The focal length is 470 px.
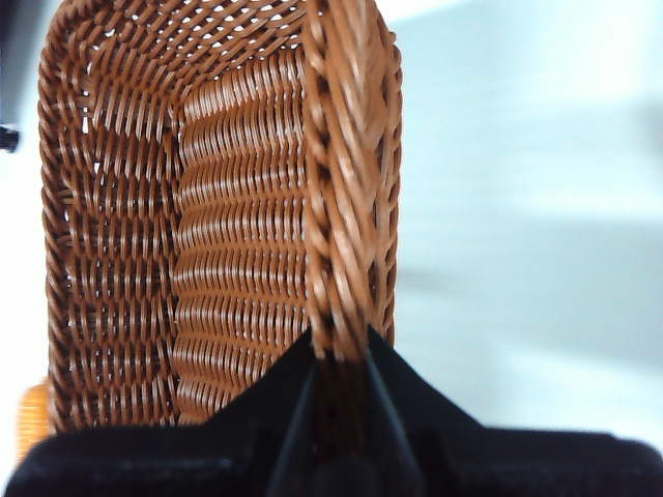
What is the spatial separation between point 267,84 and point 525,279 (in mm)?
164

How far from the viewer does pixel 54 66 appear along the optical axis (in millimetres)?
225

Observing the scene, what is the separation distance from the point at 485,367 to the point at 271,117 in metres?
0.168

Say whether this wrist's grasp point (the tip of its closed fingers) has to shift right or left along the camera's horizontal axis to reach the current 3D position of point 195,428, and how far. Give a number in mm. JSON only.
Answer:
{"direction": "left", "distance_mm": 18}

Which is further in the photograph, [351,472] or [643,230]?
[643,230]

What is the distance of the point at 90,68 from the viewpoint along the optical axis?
0.233m

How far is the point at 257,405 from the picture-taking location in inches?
3.41

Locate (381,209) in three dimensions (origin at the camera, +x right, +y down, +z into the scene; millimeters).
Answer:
(11, -10, 126)

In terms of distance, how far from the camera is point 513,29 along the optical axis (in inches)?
10.93

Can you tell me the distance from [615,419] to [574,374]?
0.025m

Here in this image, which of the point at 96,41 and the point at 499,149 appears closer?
the point at 96,41

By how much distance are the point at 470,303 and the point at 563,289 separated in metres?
0.047

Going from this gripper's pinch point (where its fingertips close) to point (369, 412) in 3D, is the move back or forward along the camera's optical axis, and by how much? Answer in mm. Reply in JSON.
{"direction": "back", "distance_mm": 26}

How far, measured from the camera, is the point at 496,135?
0.270m

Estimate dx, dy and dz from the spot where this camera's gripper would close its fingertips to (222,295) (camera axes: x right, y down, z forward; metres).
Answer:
(-0.058, -0.002, 0.096)

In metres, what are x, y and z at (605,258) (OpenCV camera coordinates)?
(0.131, 0.006, 0.231)

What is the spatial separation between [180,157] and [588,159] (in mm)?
218

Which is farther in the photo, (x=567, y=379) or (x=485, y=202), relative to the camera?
(x=485, y=202)

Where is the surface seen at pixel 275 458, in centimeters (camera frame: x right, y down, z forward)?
(-1.0, 3.3, 7.3)

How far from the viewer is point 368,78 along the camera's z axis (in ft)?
0.368

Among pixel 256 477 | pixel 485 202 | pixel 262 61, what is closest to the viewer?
pixel 256 477

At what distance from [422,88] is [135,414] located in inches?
9.94

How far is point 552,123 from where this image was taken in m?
0.256

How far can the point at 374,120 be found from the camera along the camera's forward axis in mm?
117

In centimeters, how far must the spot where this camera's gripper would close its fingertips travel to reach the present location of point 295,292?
6.9

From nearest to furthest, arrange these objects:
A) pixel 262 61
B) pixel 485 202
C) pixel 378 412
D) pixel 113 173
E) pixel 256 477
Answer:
pixel 256 477 < pixel 378 412 < pixel 262 61 < pixel 113 173 < pixel 485 202

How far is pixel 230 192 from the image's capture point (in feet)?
0.752
